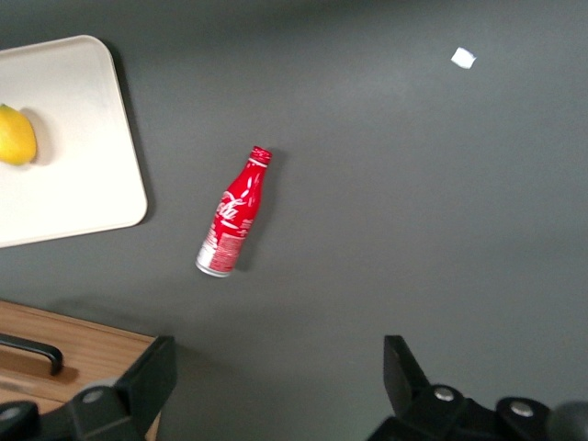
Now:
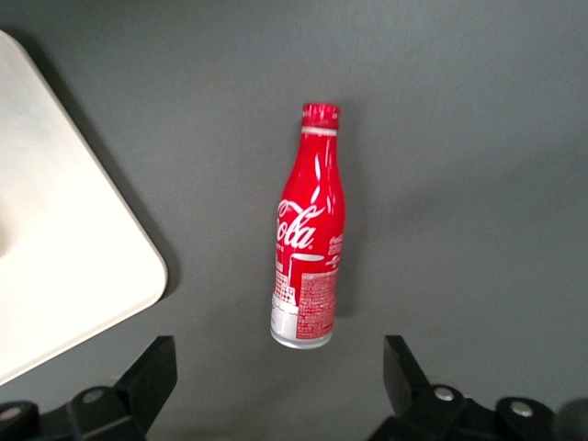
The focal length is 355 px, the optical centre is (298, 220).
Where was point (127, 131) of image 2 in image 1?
[153, 122]
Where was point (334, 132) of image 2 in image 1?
[265, 166]
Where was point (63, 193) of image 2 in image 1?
[101, 142]
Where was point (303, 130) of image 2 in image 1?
[249, 158]
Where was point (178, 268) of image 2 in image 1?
[154, 209]
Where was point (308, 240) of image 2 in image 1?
[232, 215]
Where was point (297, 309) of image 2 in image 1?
[214, 251]
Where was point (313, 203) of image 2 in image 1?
[241, 198]
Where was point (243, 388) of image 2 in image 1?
[167, 295]
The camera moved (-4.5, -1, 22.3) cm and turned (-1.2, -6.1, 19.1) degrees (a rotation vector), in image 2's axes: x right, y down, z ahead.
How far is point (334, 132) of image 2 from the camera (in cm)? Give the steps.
Match in image 1: (265, 166)
Lens distortion: small
Corrected for the turn = (265, 166) rotated by (1.2, 6.1, -19.1) degrees = (285, 166)
Shift in x = 285 − 334 = -49 px
Pixels from centre = 285 − 298 = -13 px
Depth = (focal length × move right − pixels from centre × move ahead) / shift = (355 × (-4.5) − (-13) × 22.3) / (-49) = (-1597.5 − (-289.9)) / (-49) = -1307.6 / (-49) = 26.7 cm
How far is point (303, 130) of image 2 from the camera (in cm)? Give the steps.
Match in image 1: (249, 158)
Lens distortion: small
Corrected for the turn = (249, 158) rotated by (1.2, 6.1, -19.1) degrees = (268, 164)
Shift in x = 268 − 303 = -35 px
Pixels from centre = 268 − 298 = -30 px
Depth = (focal length × move right − pixels from centre × move ahead) / shift = (355 × (-4.5) − (-30) × 22.3) / (-35) = (-1597.5 − (-669)) / (-35) = -928.5 / (-35) = 26.5 cm
